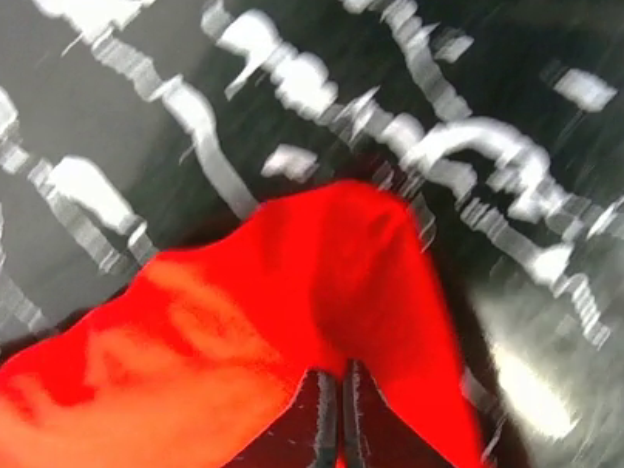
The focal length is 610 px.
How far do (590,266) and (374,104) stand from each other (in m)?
0.06

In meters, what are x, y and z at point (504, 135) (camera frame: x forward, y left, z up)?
(0.132, -0.042, 0.021)

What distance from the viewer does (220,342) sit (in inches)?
6.90

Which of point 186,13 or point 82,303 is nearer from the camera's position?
point 186,13

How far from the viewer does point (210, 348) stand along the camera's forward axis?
17.8 centimetres

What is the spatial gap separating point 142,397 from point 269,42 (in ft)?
0.39

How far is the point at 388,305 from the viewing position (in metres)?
0.15

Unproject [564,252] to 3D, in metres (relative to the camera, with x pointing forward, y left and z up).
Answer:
(0.137, -0.058, -0.004)

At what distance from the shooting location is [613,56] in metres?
0.12

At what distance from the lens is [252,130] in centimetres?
15.4

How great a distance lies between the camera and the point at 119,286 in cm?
19.2

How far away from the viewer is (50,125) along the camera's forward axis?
176 millimetres

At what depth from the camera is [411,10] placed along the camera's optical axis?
129mm

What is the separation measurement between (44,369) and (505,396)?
15.8 centimetres

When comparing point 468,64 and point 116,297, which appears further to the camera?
point 116,297

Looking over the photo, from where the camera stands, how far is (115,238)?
18.5 cm

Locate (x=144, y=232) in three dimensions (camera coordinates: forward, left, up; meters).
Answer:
(0.179, 0.048, 0.000)

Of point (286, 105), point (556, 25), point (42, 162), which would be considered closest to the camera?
point (556, 25)

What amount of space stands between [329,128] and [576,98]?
0.06m

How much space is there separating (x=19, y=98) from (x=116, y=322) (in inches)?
2.73

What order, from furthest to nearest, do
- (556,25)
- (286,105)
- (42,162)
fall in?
(42,162), (286,105), (556,25)

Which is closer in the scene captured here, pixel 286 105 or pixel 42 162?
pixel 286 105

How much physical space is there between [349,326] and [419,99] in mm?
60
